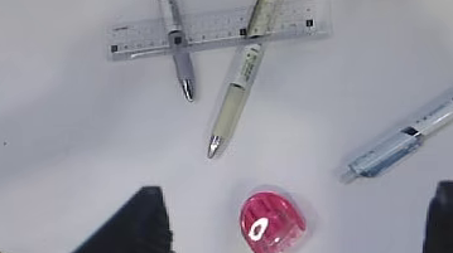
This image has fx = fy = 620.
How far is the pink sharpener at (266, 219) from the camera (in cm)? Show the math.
True span ≈ 4.1 cm
Endpoints: (250, 199), (289, 248)
Span in the image = √((289 - 250)² + (248 - 199)²) = 63 px
Distance from the camera = focal length · true span / span in the image = 620 · 4.1 / 63 = 40.3 cm
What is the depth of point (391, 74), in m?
0.437
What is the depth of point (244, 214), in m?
0.410
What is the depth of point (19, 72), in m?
0.493
